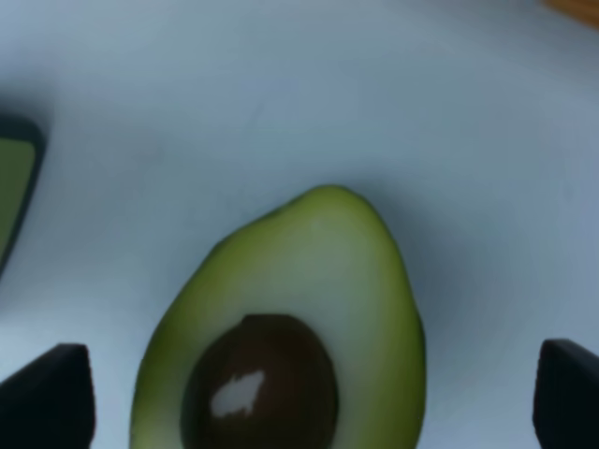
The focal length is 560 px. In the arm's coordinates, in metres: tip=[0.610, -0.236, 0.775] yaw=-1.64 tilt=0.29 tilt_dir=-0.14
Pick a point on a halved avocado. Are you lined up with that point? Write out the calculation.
Halved avocado: at (290, 327)
Going straight down, the gripper lands at: (320, 367)
Error right in the image ≈ -0.007 m
Error up in the image ≈ 0.008 m
Image right, in the arm's axes = (cos(yaw), sin(yaw)) = (cos(-1.64), sin(-1.64)) = (-0.069, -0.998)
Image up, in the arm's axes = (-sin(yaw), cos(yaw)) = (0.998, -0.069)
Move = error right × image right + error up × image up = -0.007 × (-0.069, -0.998) + 0.008 × (0.998, -0.069) = (0.008, 0.006) m
Target = tip + move = (0.610, -0.236) + (0.008, 0.006) = (0.618, -0.230) m
Distance to move = √(0.008² + 0.006²) = 0.010 m
Lined up (within 0.02 m)? 0.010 < 0.02, so yes
